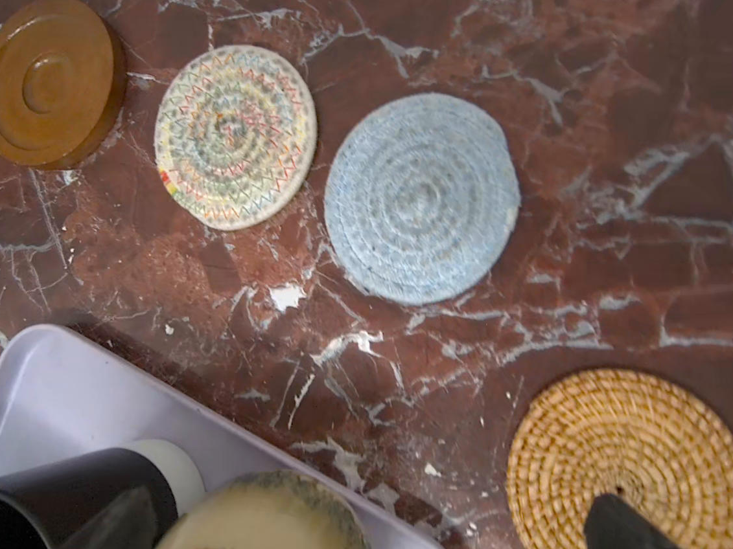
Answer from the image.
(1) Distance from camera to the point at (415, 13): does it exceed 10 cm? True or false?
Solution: true
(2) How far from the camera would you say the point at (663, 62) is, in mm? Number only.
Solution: 224
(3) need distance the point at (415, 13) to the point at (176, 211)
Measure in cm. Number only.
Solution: 18.3
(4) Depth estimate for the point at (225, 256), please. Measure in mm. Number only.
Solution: 265
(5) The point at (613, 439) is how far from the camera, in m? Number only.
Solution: 0.215
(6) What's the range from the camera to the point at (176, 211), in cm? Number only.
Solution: 27.4
